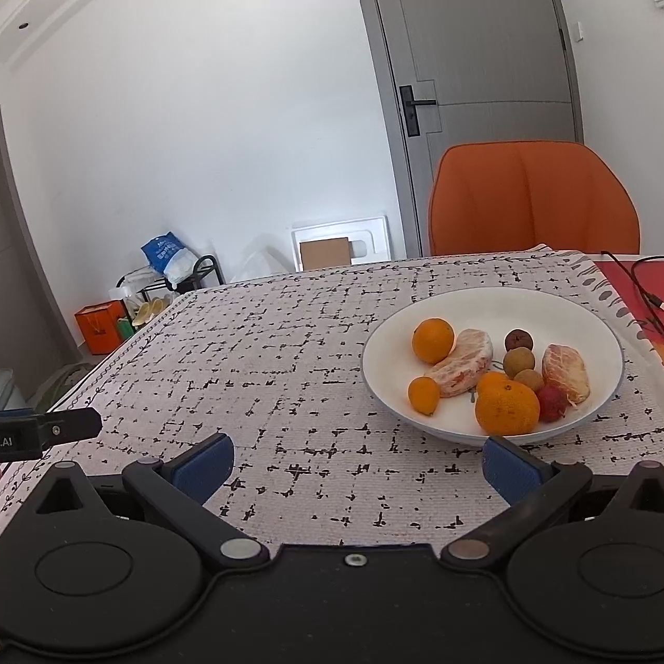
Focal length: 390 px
gripper opening for the orange at column 433, row 341	0.037m
Euclidean the white plate at column 551, row 318–the orange at column 433, row 341	0.114m
